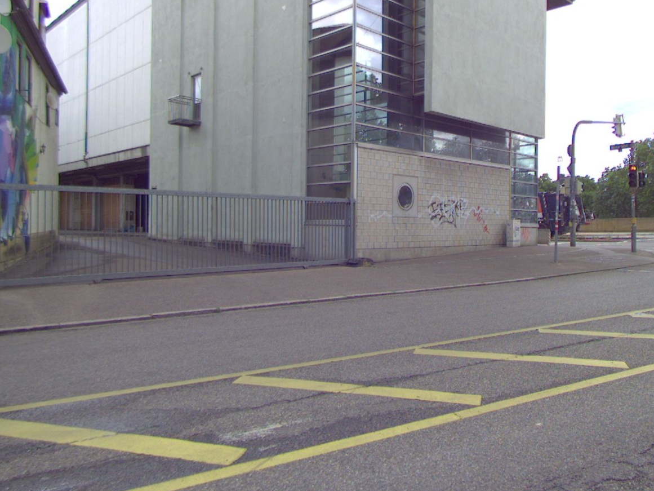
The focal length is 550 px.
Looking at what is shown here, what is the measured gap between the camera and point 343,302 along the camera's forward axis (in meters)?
9.69

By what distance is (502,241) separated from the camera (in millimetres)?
23507

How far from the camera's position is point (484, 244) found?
21687mm

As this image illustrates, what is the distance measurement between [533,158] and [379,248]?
11.2m

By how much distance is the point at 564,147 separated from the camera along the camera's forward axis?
25633mm

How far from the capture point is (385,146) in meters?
18.4

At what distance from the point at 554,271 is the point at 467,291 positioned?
514 cm

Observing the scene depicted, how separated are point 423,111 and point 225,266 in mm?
9599

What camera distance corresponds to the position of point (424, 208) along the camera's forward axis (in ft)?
65.4

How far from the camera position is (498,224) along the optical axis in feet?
76.7

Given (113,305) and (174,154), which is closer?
(113,305)

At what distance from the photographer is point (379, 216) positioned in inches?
724

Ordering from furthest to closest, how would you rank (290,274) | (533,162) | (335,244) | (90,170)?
(90,170)
(533,162)
(335,244)
(290,274)

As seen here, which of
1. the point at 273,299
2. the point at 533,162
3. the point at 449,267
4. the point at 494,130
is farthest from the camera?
the point at 533,162

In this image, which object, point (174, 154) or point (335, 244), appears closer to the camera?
point (335, 244)

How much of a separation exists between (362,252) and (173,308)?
369 inches

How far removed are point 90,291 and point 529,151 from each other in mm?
20811

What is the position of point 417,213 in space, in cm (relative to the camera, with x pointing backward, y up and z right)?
(-1970, 111, 325)

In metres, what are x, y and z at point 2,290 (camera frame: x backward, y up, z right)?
(-10.70, -0.78, -6.00)

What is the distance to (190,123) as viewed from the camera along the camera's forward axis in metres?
24.9

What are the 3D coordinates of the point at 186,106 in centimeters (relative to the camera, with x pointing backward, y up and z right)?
(-2505, 601, -627)

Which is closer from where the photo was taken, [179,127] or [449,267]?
[449,267]

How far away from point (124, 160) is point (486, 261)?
28692 mm
